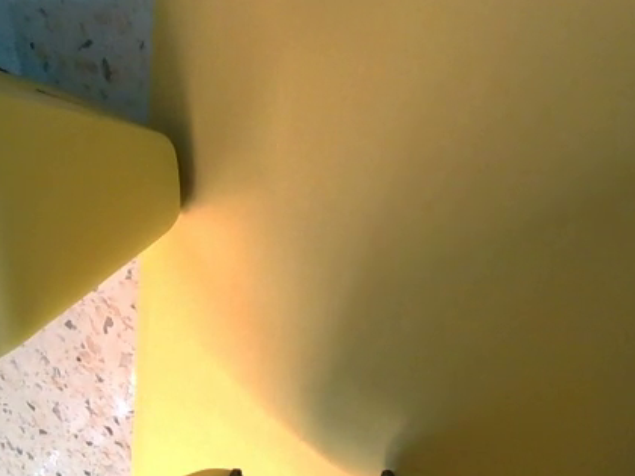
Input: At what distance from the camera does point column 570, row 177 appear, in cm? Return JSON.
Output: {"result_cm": 7.0}
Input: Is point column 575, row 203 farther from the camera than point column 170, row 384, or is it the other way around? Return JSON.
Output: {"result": "point column 170, row 384"}
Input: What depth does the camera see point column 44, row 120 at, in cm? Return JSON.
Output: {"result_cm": 7.3}
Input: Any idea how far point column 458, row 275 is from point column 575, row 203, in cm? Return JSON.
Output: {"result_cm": 1.7}
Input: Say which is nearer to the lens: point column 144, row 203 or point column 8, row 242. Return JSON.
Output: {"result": "point column 8, row 242"}
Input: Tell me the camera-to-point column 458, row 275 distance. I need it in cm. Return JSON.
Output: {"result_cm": 7.9}
